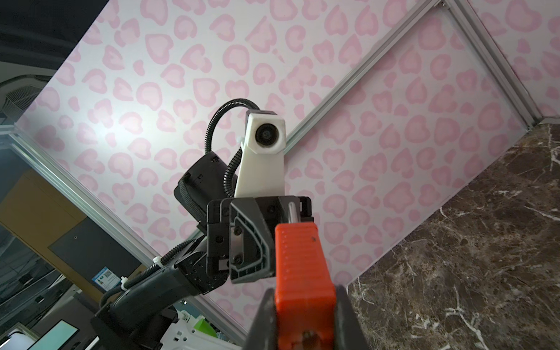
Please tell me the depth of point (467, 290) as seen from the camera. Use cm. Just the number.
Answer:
40.8
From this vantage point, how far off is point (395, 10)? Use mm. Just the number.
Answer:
556
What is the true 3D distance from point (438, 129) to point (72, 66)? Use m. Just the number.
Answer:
0.983
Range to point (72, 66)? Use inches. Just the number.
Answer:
26.3
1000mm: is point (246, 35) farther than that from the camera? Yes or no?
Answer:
No.
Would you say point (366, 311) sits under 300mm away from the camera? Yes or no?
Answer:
No.
